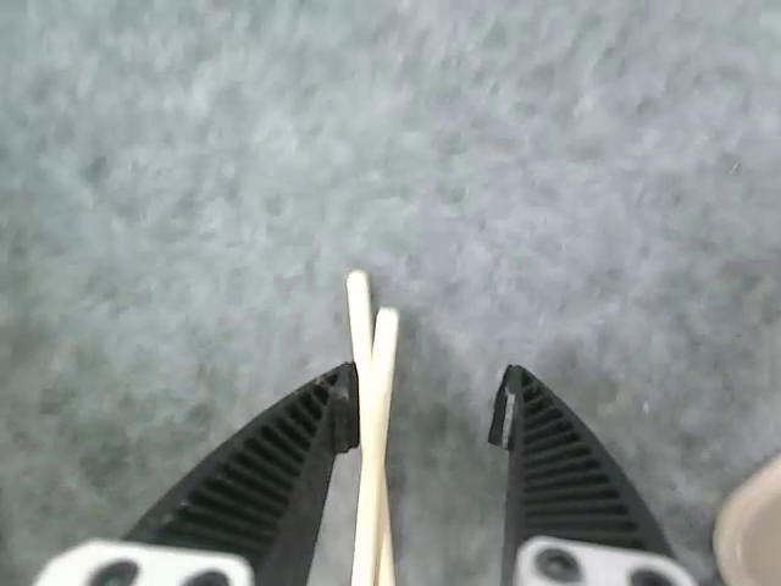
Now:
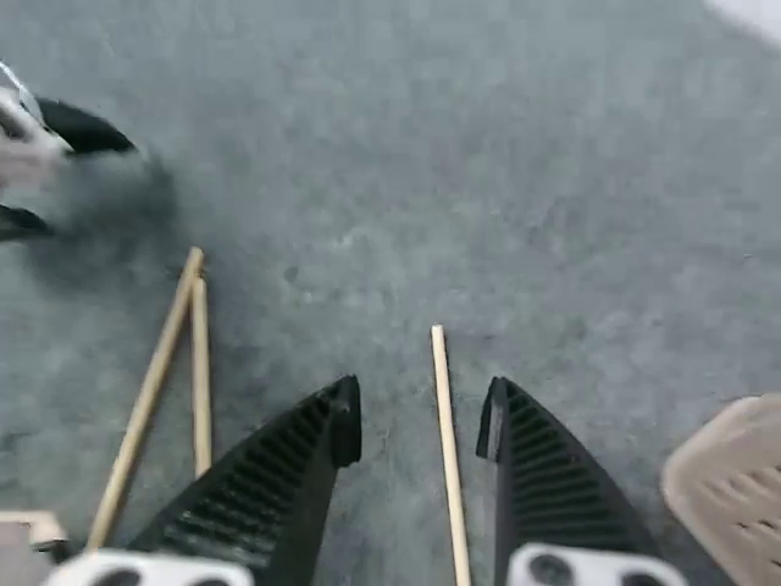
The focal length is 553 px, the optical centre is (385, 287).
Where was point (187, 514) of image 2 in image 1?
on the gripper
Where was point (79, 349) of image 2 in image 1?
out of view
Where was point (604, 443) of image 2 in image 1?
hidden
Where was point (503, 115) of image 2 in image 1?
out of view
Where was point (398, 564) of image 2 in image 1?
out of view
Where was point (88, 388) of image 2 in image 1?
out of view
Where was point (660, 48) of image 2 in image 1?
out of view
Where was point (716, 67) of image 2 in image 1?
out of view
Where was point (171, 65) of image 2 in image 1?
out of view
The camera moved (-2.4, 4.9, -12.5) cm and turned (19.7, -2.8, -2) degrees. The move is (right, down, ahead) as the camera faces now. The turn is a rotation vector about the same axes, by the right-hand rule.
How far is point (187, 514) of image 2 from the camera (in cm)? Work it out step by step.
Match in image 1: it moves with the camera, so can't triangulate
Estimated depth ≈ 8.5 cm
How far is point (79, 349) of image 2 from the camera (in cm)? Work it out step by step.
Match in image 1: out of view, so can't triangulate
Estimated depth ≈ 27.6 cm
